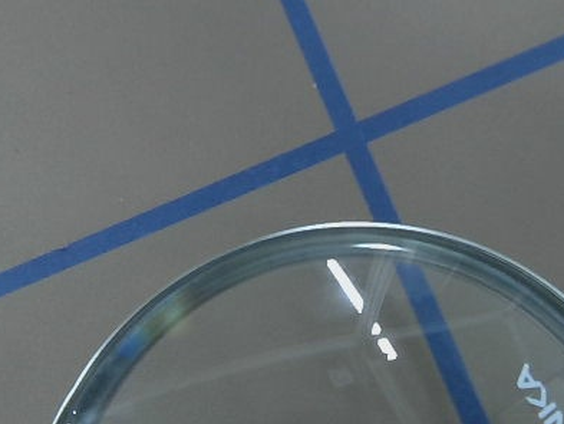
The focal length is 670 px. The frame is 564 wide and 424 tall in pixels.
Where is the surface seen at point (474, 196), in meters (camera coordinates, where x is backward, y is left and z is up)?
(-0.272, -0.079, 0.007)

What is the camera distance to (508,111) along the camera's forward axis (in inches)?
10.93

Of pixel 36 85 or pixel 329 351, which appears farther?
pixel 36 85

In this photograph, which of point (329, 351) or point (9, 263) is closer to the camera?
point (329, 351)

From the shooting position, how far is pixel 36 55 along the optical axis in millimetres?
320

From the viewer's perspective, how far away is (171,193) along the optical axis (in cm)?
29.5

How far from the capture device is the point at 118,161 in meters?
0.30

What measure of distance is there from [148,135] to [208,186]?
0.04 m

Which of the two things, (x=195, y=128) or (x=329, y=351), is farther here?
(x=195, y=128)

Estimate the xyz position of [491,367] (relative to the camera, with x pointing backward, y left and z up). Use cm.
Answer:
(-25.2, -8.2, -6.0)

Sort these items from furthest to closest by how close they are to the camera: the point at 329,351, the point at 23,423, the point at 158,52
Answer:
the point at 158,52 > the point at 23,423 > the point at 329,351

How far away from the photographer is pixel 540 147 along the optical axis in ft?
0.89

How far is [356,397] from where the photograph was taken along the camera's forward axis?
0.26m

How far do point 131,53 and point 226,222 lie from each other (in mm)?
90

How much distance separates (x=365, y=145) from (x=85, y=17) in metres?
0.14

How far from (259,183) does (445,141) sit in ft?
0.27

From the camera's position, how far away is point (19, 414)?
0.937ft

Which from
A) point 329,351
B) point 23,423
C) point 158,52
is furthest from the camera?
point 158,52

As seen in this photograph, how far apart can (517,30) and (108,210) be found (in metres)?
0.19

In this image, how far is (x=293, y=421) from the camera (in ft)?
0.85

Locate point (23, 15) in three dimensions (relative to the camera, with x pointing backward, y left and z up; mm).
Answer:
(-326, 119, 91)

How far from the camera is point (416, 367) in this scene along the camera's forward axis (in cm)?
25.8

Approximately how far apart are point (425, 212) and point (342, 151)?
44mm
